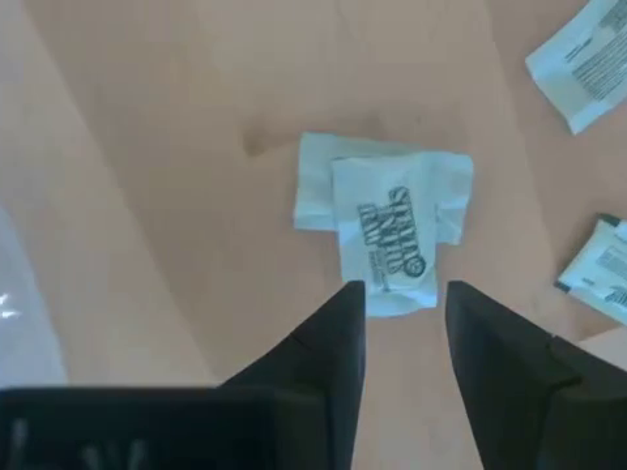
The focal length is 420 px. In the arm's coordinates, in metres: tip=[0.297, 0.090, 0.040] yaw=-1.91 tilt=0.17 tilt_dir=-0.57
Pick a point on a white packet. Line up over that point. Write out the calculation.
White packet: pixel (385, 214)
Going straight down, the gripper lands at: (382, 264)
Offset right in the image ~ 0.001 m
Offset up in the image ~ 0.018 m
Image right, in the arm's axes = (cos(yaw), sin(yaw)) = (cos(-1.91), sin(-1.91)) = (-0.333, -0.943)
Image up, in the arm's axes = (-sin(yaw), cos(yaw)) = (0.943, -0.333)
Move = offset right * image right + offset up * image up = 0.001 * (-0.333, -0.943) + 0.018 * (0.943, -0.333) = (0.017, -0.007) m
Goal = tip + move = (0.297, 0.090) + (0.017, -0.007) = (0.314, 0.083) m
Length of the move = sqrt(0.017**2 + (-0.007)**2) = 0.018 m
Already lined up (within 0.02 m)? 0.018 < 0.02, so yes
